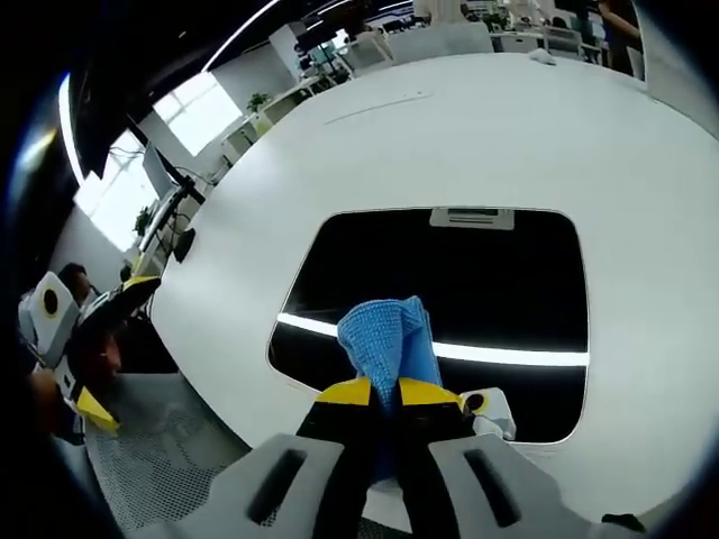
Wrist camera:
Tell me which of point (185, 291) and the cloth near (388, 337) is more distant from the lens.
I think point (185, 291).
Tell me which of point (500, 400) and point (231, 93) is more distant from the lens.
I think point (231, 93).
Tell me which of point (274, 238) and point (202, 175) is more distant from the lens.
I think point (202, 175).
Tell me which of point (290, 241) and point (506, 407) is more distant from the lens.
I think point (290, 241).
